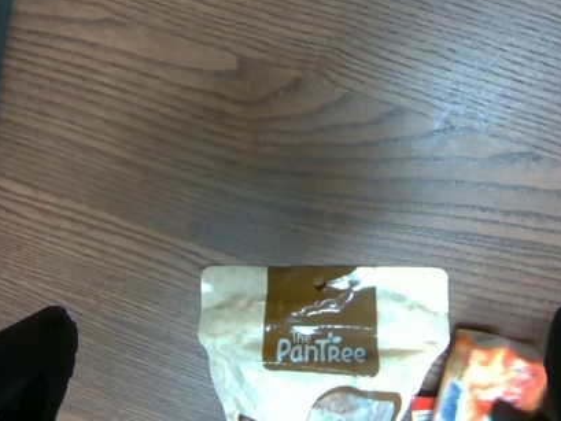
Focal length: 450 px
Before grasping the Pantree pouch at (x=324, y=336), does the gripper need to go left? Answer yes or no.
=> No.
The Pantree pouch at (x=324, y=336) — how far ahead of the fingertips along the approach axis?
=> Still 130 millimetres.
